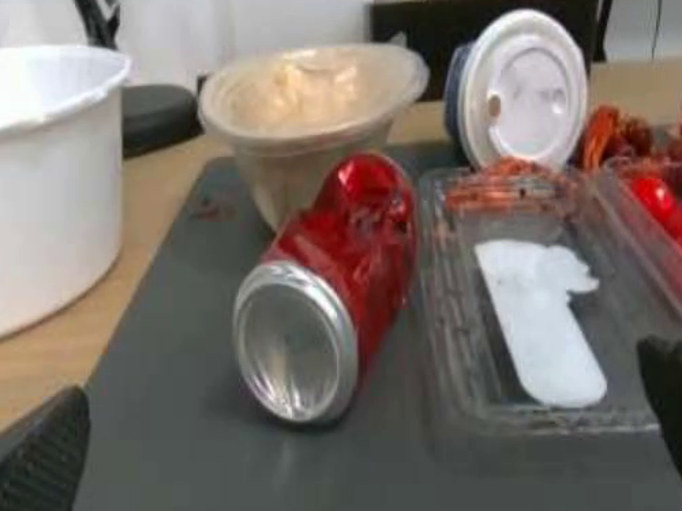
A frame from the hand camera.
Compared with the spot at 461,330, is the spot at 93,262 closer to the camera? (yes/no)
No
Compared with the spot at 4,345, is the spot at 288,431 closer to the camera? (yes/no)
Yes
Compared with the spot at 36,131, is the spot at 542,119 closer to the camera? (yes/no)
No
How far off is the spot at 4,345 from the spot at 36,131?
About 90 millimeters
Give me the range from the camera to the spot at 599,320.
About 314 millimeters
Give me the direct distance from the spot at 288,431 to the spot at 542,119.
About 269 millimeters
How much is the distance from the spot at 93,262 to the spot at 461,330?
About 221 millimeters
